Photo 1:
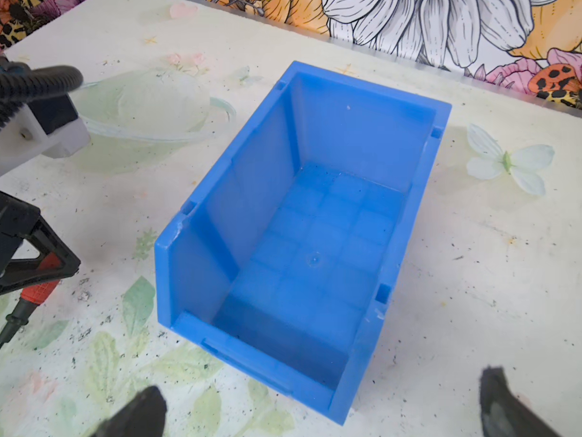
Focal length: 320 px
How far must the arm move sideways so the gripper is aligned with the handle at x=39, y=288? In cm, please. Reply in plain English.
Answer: 23.1 cm to the left, roughly.
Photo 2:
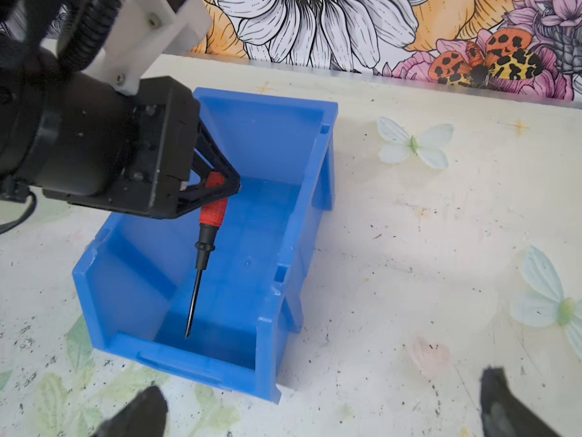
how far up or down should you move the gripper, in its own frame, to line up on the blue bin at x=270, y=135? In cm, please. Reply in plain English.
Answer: It's 0.7 cm up.
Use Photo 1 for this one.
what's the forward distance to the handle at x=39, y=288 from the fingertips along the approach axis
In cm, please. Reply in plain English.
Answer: Something like 15.2 cm.
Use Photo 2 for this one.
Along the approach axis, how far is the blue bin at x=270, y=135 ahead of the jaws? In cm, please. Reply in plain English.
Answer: Around 28.3 cm to go.
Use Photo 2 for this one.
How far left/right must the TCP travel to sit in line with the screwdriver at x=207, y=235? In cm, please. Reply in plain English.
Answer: Probably 8.5 cm to the left.
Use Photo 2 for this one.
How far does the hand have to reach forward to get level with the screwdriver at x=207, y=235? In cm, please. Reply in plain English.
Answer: Roughly 14.9 cm ahead of the tips.
